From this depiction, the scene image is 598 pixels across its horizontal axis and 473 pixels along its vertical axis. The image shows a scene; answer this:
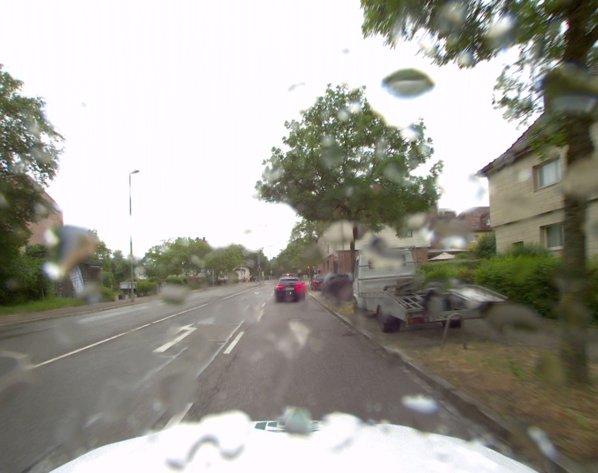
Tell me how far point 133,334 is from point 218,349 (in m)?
3.44

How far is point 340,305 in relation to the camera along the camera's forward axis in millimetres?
16954

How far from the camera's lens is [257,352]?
7.41 m

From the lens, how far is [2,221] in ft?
60.2

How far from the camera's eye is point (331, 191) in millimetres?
15056

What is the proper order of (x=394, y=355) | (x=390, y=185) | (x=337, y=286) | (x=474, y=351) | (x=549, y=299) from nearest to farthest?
1. (x=474, y=351)
2. (x=394, y=355)
3. (x=549, y=299)
4. (x=390, y=185)
5. (x=337, y=286)

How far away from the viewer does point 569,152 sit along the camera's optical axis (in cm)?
473

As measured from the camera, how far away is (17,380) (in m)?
5.56

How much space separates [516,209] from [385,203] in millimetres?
6536

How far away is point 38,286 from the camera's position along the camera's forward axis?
25.7m

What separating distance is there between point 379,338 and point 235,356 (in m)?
3.34

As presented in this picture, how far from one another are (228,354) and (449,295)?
16.7ft

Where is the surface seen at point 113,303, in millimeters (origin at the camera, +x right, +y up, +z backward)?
(-13466, -4752, -26901)

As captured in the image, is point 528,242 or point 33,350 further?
point 528,242

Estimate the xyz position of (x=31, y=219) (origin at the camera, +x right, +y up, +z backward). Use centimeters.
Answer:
(-1403, 88, -1975)

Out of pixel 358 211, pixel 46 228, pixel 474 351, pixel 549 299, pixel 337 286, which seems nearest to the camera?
pixel 474 351

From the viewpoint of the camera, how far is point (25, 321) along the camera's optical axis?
17.0 m

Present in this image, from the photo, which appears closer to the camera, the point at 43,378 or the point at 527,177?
the point at 43,378

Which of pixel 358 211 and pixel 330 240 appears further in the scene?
pixel 330 240

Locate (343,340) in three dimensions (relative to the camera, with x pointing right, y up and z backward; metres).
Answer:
(0.99, -2.41, -8.85)

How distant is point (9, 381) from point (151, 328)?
5522 millimetres

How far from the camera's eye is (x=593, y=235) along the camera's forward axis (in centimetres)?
1467

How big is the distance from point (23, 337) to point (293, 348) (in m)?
8.25
